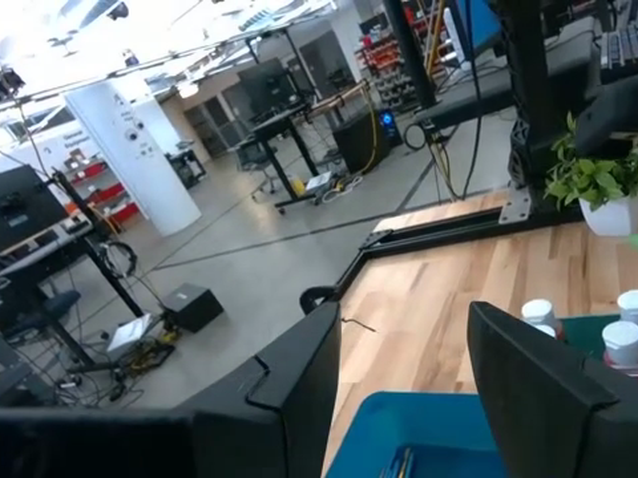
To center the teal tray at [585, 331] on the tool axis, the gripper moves 200mm to the right and 166mm down.
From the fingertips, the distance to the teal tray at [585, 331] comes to 370mm.
